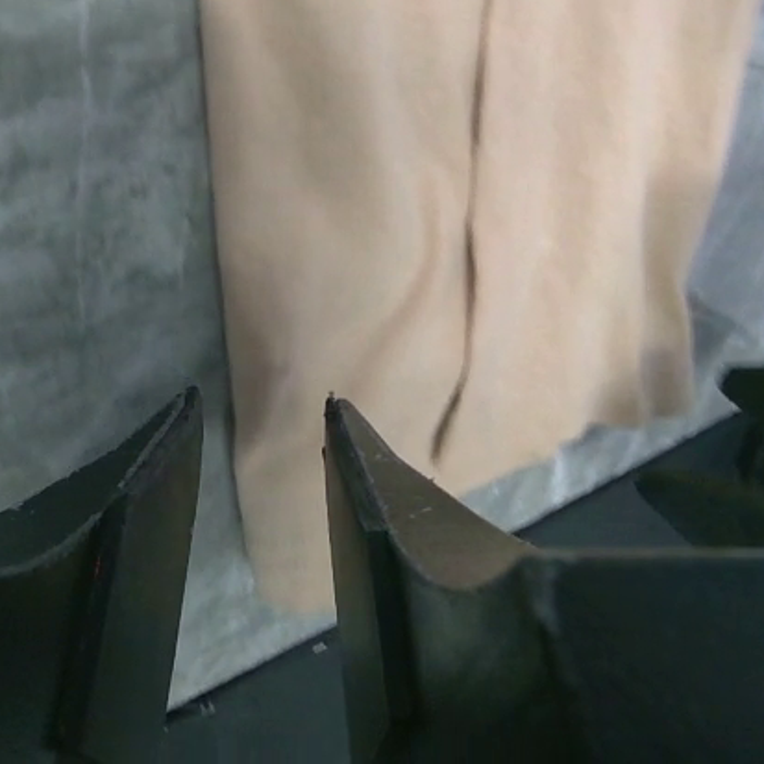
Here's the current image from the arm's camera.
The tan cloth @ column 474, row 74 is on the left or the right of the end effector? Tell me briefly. Pretty sure it's right.
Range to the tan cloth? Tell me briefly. Roughly 192 millimetres from the viewpoint.
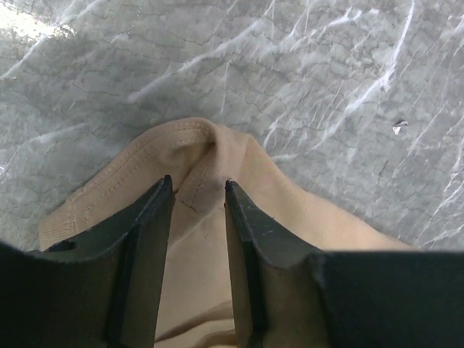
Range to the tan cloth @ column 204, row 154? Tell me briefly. Roughly 178 millimetres from the viewpoint.
